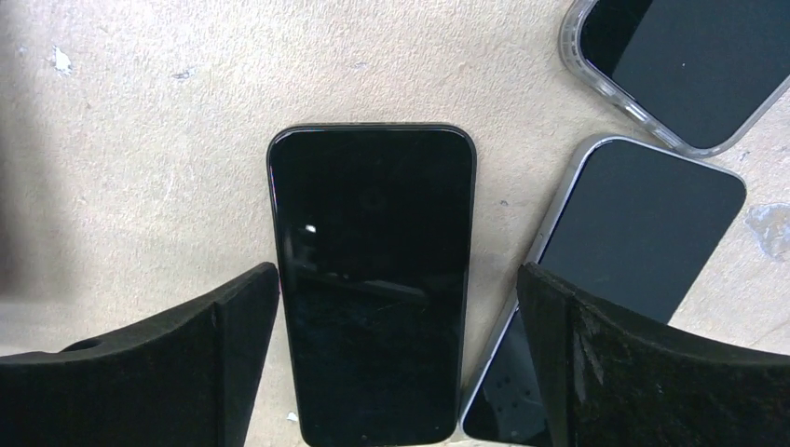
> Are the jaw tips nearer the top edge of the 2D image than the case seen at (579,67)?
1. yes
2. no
2
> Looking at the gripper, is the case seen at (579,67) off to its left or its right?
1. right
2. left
1
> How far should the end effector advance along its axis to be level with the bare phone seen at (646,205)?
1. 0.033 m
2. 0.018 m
2
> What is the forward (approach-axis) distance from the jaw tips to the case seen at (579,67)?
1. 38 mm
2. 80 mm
1
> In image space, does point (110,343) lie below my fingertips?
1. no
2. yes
2
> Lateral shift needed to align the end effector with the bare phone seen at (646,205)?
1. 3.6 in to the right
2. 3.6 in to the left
1
